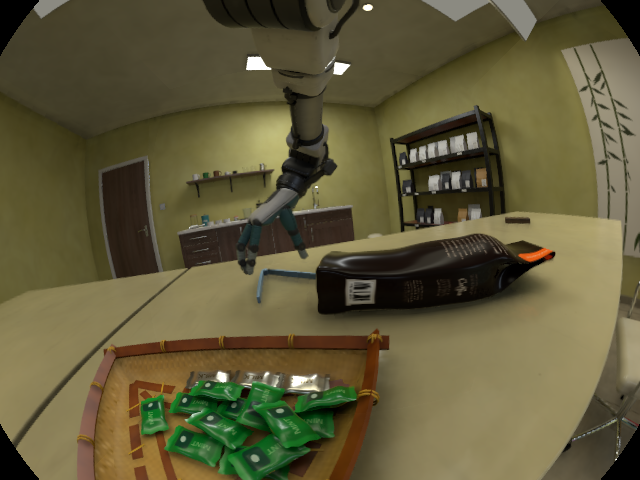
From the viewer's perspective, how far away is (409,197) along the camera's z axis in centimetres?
330.7

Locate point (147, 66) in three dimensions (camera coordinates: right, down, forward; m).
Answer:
(-1.745, -1.755, 1.261)

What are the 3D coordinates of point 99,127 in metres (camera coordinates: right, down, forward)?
(-3.234, -1.650, 1.791)

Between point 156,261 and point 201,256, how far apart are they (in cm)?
92.6

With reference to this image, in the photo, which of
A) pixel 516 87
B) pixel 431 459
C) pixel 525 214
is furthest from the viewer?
pixel 516 87

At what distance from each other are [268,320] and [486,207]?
8.941ft

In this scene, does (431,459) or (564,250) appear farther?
(564,250)

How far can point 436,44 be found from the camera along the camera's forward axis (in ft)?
5.097

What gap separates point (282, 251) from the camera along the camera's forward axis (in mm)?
2668

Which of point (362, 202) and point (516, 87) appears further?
point (362, 202)

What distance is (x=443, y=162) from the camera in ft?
8.150

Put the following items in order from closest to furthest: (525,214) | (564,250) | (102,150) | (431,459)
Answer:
(431,459)
(564,250)
(525,214)
(102,150)

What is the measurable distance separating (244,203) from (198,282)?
2688 millimetres

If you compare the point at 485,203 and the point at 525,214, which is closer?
the point at 525,214

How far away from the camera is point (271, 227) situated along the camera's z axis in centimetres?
258.3

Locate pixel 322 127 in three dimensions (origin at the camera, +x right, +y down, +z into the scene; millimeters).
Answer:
(5, -204, 369)

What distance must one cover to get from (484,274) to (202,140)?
3.400 metres

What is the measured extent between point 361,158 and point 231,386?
381.9 cm

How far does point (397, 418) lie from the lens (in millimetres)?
108

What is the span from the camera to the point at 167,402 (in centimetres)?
11.9

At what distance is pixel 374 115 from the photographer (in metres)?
3.578

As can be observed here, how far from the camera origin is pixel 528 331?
141 mm

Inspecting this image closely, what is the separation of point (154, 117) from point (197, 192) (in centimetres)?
144.8
